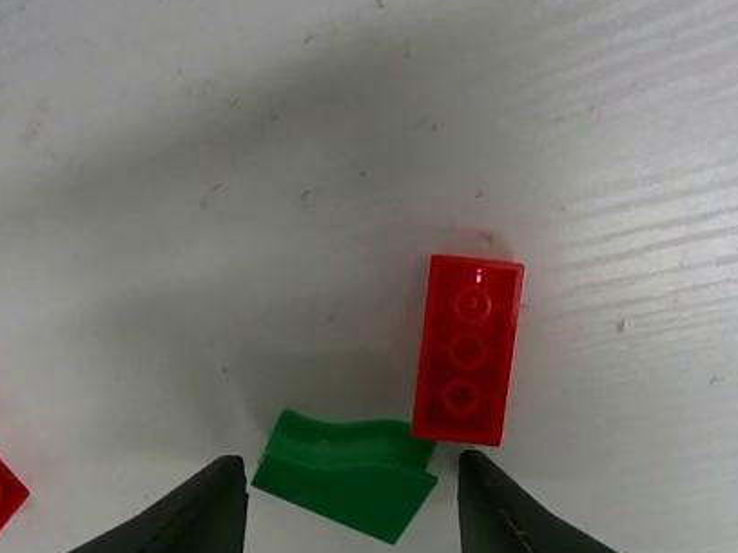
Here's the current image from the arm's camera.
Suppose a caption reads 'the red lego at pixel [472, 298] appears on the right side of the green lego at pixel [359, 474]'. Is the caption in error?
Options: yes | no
no
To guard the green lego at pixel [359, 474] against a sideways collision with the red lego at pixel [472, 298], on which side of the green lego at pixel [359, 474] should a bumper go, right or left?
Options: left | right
right
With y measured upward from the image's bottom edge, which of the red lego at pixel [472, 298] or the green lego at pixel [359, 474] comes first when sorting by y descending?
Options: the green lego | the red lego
the red lego
